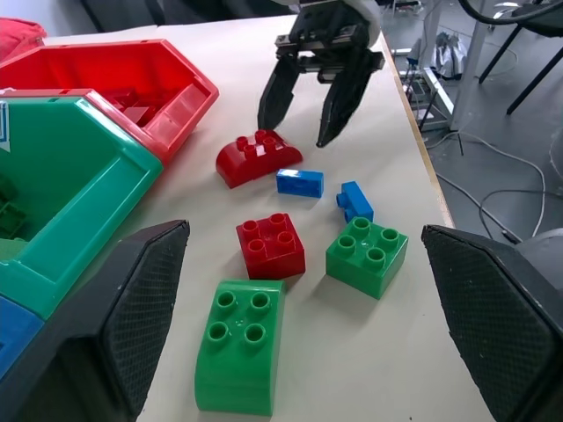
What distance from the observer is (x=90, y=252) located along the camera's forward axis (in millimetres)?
183

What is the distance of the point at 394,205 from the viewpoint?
0.229 m

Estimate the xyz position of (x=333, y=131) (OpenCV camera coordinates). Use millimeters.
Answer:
(38, -59, 255)

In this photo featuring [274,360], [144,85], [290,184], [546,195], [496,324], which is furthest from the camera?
[546,195]

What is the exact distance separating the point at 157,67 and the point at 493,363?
13.63 inches

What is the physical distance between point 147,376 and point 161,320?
12 mm

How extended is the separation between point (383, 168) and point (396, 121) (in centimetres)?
7.1

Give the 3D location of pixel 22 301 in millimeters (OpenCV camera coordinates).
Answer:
(-113, 39, 149)

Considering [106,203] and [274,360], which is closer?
[274,360]

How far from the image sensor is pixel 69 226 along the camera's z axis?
7.15 inches

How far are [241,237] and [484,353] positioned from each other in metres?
0.139

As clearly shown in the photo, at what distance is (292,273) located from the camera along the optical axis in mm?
195

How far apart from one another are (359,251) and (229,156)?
5.13 inches

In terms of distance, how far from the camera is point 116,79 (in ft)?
1.114

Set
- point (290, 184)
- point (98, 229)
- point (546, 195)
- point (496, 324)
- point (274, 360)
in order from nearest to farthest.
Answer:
point (496, 324)
point (274, 360)
point (98, 229)
point (290, 184)
point (546, 195)

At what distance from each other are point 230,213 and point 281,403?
130 millimetres

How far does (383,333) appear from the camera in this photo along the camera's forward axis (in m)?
0.164

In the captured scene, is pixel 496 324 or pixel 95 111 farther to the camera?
pixel 95 111

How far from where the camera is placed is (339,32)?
0.787ft

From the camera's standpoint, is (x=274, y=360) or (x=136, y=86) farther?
(x=136, y=86)

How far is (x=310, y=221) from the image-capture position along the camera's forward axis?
228mm

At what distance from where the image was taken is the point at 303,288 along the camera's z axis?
7.46 inches

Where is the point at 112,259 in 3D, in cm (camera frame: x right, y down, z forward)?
(-3.5, 1.0, 7.1)
